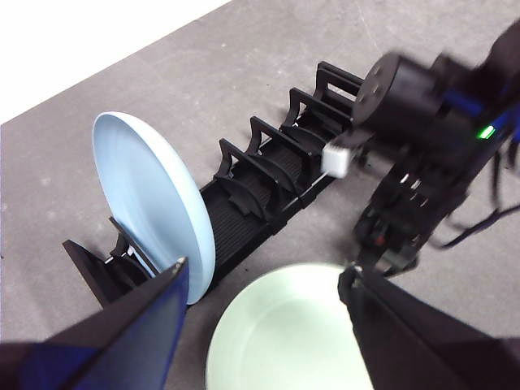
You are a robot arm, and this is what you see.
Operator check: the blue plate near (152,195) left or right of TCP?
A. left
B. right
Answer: A
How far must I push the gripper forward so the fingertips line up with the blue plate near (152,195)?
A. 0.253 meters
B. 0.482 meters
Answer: A
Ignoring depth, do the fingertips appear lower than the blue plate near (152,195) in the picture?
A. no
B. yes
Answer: B
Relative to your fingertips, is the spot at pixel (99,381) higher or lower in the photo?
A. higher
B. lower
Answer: B
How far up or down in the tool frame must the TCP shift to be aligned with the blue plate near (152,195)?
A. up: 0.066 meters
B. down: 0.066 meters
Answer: B
